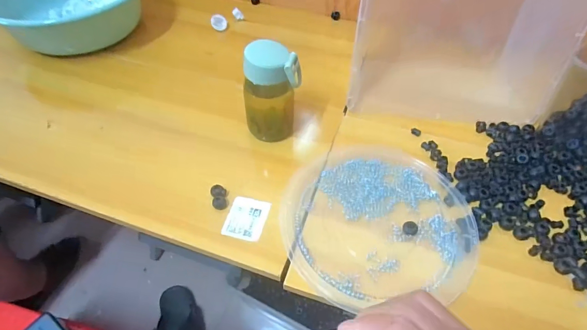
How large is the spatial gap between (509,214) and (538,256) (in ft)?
0.191

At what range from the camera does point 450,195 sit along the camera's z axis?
0.483 metres

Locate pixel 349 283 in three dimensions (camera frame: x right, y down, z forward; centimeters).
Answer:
(6.3, 13.3, 40.5)

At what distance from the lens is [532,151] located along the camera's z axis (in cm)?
53.0

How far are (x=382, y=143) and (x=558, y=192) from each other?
24.3cm

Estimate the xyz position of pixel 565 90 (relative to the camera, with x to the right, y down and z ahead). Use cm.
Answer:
(44.5, -12.2, 58.9)

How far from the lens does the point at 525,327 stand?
1.268 ft

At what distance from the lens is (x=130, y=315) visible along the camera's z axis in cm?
89.0

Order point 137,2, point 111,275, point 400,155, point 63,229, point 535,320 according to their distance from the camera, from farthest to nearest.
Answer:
point 63,229 → point 111,275 → point 137,2 → point 400,155 → point 535,320

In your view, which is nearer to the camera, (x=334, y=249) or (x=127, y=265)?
(x=334, y=249)

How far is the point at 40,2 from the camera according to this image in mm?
748

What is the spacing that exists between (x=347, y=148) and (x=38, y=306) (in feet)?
2.703

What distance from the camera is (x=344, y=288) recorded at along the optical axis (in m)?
0.401

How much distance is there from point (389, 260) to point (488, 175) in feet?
0.671

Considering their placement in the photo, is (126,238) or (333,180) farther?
(126,238)

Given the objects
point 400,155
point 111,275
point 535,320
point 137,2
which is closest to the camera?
point 535,320

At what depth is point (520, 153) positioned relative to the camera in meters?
0.527

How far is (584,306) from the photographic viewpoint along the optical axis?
401mm

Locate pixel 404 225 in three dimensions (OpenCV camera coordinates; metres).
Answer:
(0.138, 0.076, 0.450)

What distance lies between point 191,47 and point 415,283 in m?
0.595

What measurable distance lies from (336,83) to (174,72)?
30.5cm

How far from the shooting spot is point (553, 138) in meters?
0.535

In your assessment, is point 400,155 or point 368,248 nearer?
point 368,248
